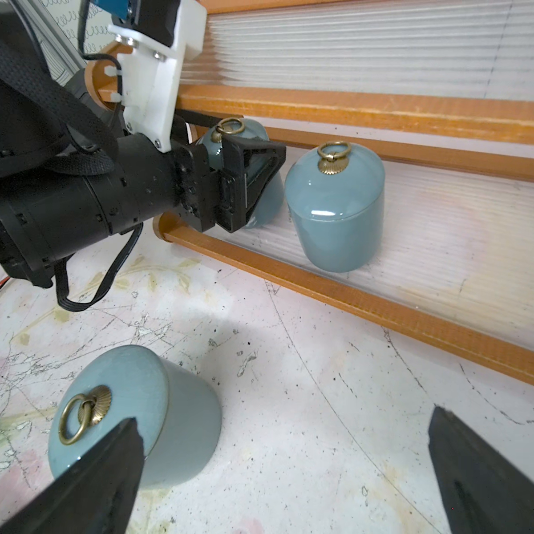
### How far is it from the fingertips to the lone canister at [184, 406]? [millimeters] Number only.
131

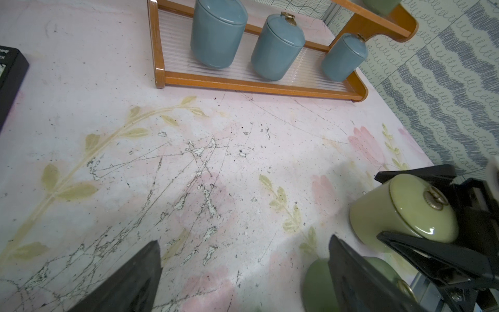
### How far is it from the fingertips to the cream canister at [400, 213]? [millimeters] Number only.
209

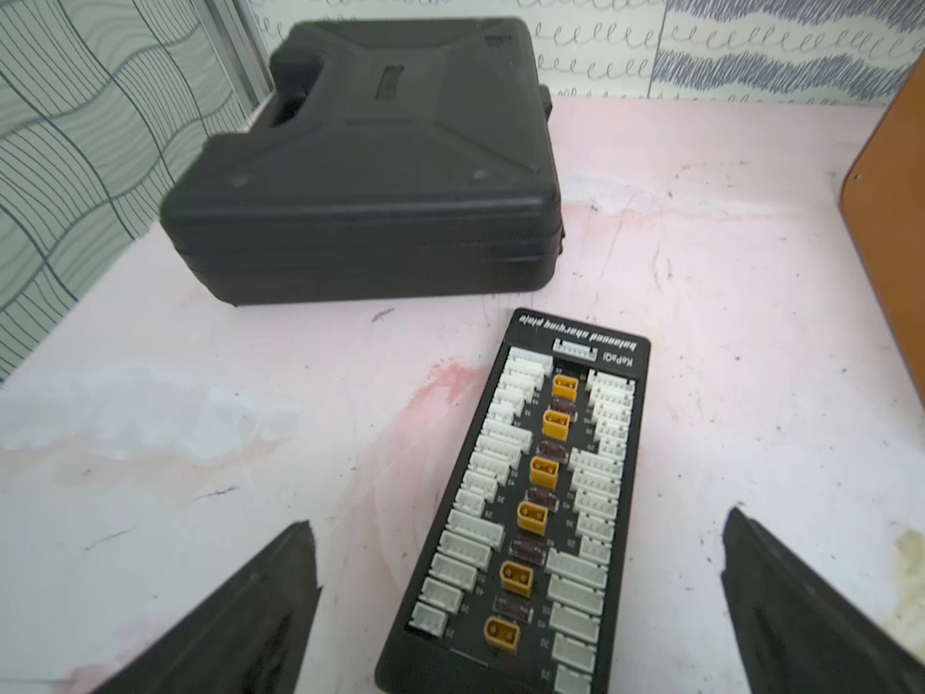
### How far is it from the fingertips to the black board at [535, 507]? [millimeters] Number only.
55

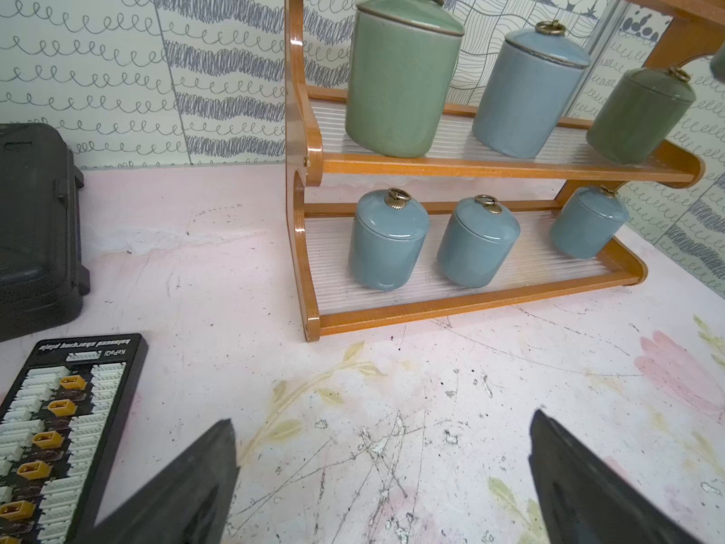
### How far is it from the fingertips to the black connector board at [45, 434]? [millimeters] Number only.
241

